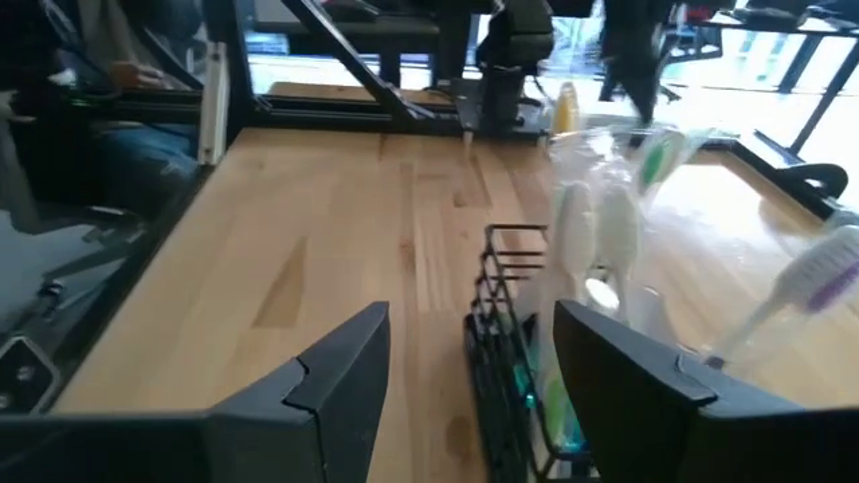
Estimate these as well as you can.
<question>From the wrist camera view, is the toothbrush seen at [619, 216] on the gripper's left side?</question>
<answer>No.</answer>
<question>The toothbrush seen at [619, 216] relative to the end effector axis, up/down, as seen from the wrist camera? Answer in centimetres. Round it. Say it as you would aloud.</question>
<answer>One centimetre up.</answer>
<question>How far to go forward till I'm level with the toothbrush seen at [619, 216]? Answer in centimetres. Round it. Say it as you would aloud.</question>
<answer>Five centimetres.</answer>
